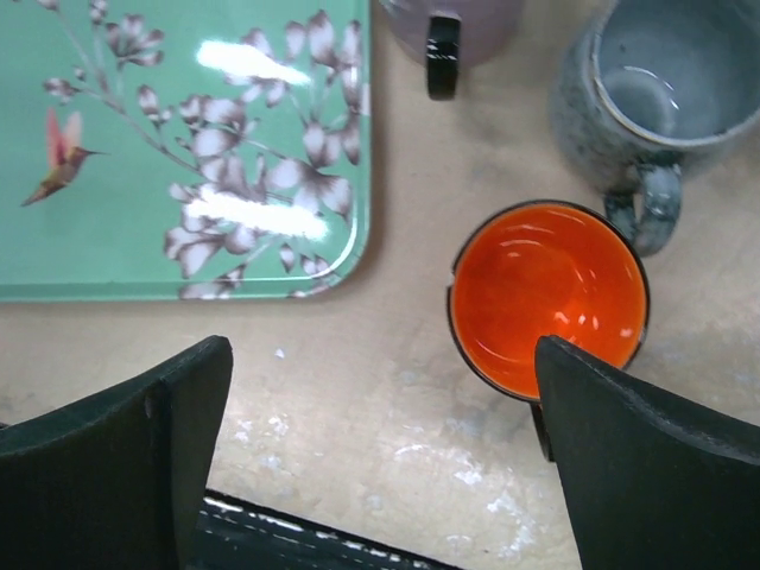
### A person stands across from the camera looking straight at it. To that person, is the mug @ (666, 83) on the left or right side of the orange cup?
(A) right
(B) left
B

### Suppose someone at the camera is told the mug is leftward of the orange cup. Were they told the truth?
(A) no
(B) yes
A

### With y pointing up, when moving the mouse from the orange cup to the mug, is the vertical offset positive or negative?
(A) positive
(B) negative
A

